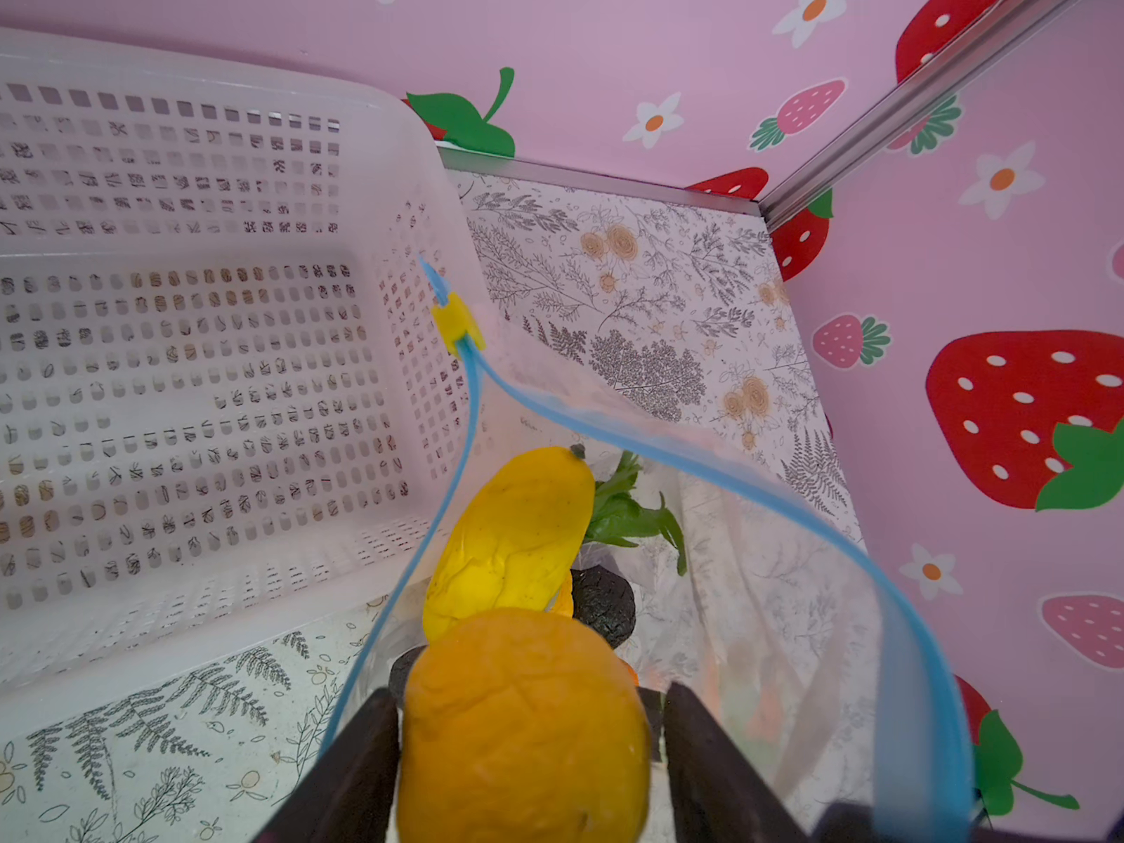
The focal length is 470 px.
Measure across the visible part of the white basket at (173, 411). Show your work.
True size ≈ 27.4 cm
Opposite edges: (179, 55), (179, 670)
Apparent size = 670 - 55 = 615 px
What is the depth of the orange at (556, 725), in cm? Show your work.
True size ≈ 4.5 cm
Opposite edges: (403, 725), (647, 725)
Apparent size = 647 - 403 = 244 px
Distance = focal length * true size / apparent size = 470 * 4.5 / 244 = 8.7 cm
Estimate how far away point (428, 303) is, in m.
0.308
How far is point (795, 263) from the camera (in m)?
0.670
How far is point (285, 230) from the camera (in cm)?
32.8
